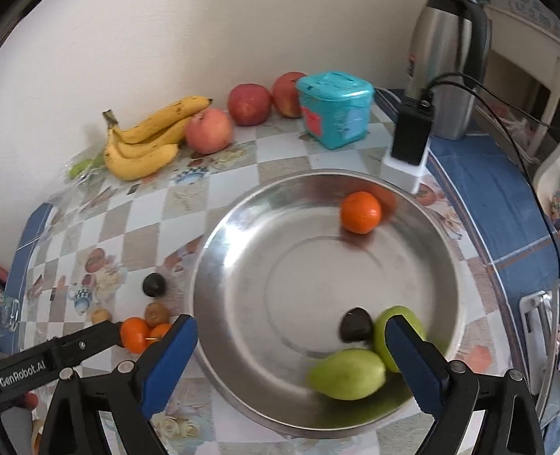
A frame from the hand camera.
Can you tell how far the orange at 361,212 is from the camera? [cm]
Its depth is about 20.1 centimeters.
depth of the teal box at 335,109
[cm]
Its depth is about 24.7 centimeters.
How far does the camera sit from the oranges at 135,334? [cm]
The camera is 17.4 centimeters from the oranges at 135,334.
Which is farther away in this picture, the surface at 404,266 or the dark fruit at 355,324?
It would be the surface at 404,266.
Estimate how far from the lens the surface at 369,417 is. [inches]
Looks like 4.4 inches.
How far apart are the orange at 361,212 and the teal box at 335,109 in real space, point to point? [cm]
Looks like 13.4 centimeters.
